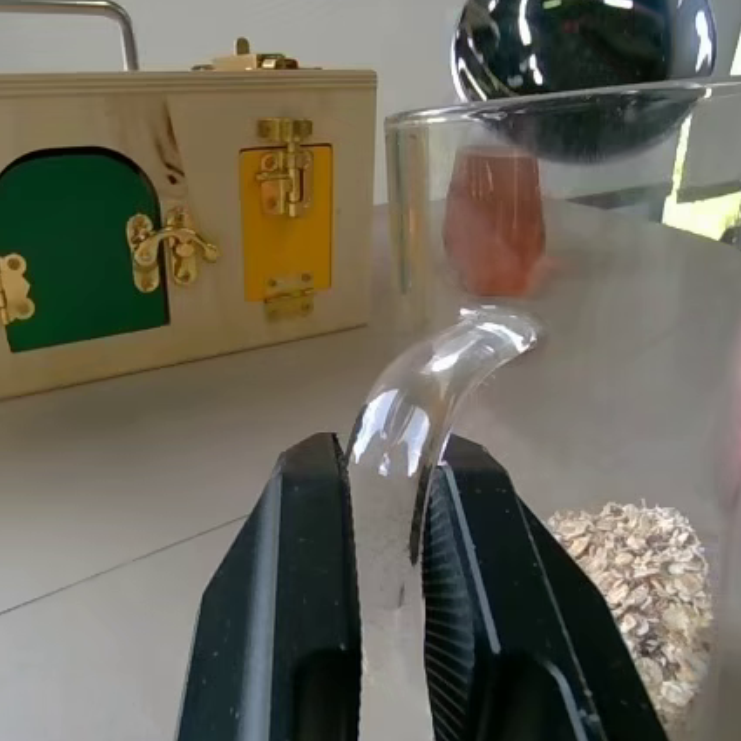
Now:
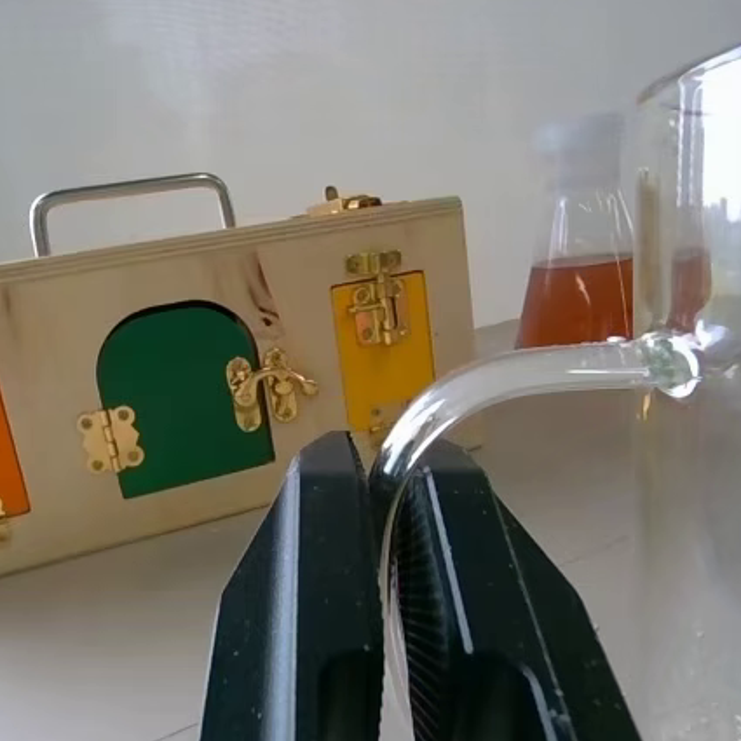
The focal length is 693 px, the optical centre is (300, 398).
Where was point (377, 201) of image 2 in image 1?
[293, 63]
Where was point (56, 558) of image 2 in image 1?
out of view
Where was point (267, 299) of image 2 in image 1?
[174, 154]
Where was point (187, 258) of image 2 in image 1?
[91, 99]
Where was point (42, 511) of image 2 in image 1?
out of view
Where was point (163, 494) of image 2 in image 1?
[52, 350]
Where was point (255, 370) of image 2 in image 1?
[156, 229]
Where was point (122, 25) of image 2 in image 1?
out of view
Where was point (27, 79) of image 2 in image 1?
out of view
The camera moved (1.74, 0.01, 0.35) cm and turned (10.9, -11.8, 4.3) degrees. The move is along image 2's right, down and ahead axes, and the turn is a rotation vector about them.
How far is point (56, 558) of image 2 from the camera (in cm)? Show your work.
In image 1: out of view, so can't triangulate
Estimated depth ≈ 28.6 cm
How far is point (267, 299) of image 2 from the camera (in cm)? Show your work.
In image 1: (174, 154)
Lens distortion: small
Without the rotation = (174, 154) rotated by (-10.9, 11.8, -4.3) degrees = (309, 302)
Shift in x = 309 - 267 = 42 px
Pixels from centre = 309 - 300 = 9 px
Depth = (focal length · move right - pixels from centre · move ahead) / shift = (693 · 1.74 - 9 · 0.35) / 42 = (1205.82 - 3.15) / 42 = 1202.67 / 42 = 28.6 cm
